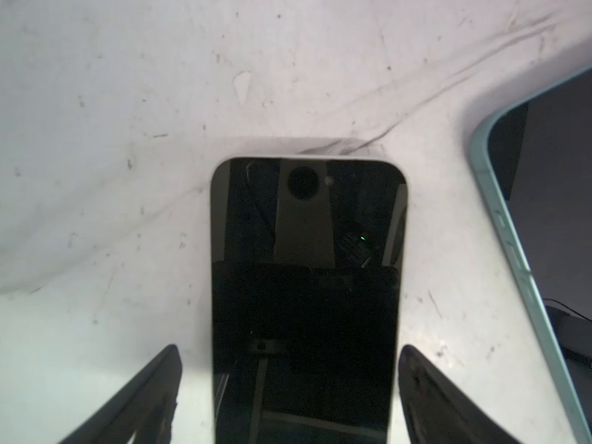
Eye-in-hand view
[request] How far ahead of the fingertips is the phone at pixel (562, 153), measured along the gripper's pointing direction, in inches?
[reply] 0.9 inches
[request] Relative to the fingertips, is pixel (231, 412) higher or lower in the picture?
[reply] lower
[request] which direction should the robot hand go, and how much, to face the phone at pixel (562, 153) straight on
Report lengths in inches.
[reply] 3.7 inches to the right, then 2.7 inches up
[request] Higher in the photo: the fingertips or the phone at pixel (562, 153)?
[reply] the phone at pixel (562, 153)
